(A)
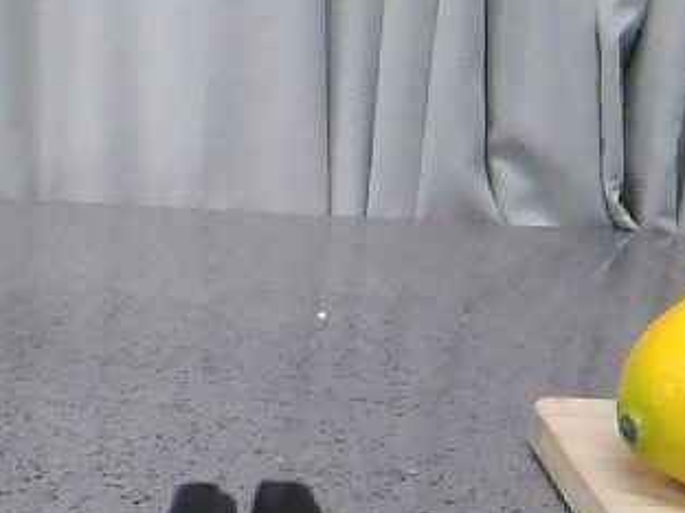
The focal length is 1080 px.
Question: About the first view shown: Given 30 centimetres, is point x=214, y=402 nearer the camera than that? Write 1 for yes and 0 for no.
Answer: 0

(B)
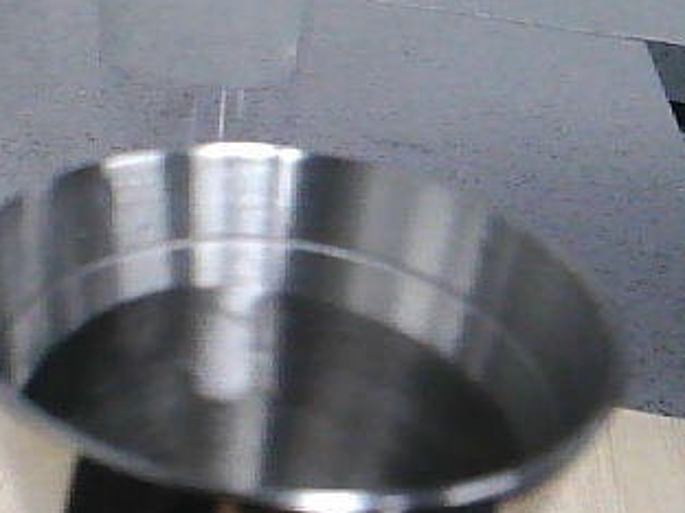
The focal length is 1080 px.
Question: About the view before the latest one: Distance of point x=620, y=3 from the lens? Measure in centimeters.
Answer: That's 68.1 centimetres.

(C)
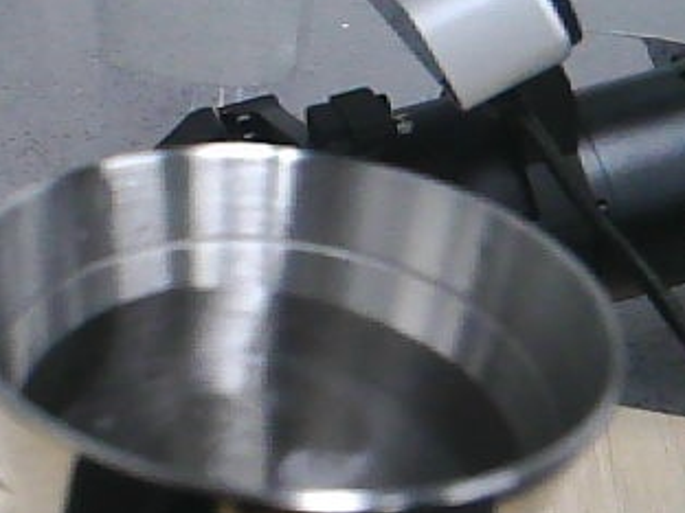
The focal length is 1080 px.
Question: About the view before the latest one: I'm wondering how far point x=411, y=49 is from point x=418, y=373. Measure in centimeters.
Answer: 58.4 centimetres or so.

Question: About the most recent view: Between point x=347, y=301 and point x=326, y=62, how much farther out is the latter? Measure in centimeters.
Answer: 52.4 centimetres behind.

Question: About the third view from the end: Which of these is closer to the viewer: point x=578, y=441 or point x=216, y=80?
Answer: That would be point x=578, y=441.

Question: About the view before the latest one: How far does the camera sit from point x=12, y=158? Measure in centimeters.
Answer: I'd estimate 46.2 centimetres.

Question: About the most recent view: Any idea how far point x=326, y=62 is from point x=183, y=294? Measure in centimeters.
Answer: 53.8 centimetres

